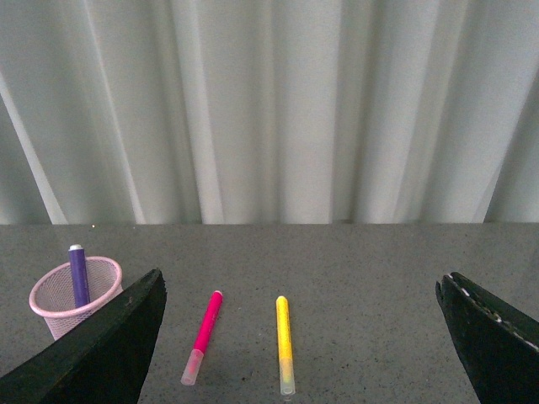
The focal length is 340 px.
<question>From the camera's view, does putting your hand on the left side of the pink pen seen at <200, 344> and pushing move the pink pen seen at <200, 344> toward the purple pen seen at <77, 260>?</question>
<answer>no</answer>
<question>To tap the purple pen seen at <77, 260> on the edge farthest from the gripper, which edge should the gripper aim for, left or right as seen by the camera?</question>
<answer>left</answer>
